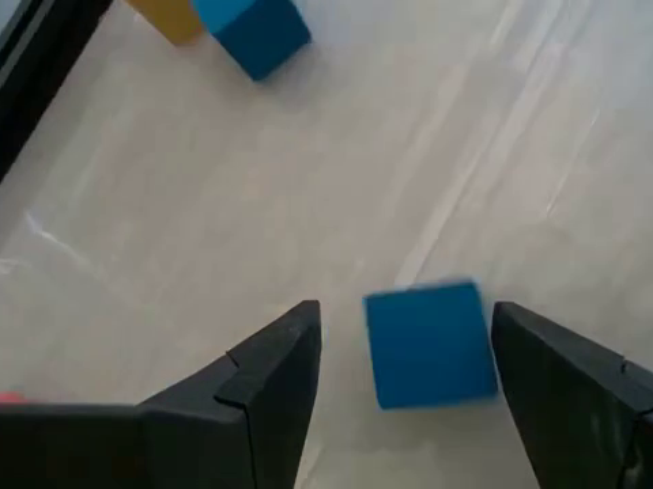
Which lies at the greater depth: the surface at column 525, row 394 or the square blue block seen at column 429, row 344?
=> the square blue block seen at column 429, row 344
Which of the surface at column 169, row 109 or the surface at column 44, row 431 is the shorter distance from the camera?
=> the surface at column 44, row 431
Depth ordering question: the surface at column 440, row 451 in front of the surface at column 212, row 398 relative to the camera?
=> nope
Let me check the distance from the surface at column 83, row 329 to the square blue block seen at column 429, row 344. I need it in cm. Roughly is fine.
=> 15 cm
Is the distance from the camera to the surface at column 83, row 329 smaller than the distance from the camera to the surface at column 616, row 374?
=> nope
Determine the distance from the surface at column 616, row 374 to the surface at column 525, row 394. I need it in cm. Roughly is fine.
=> 2 cm
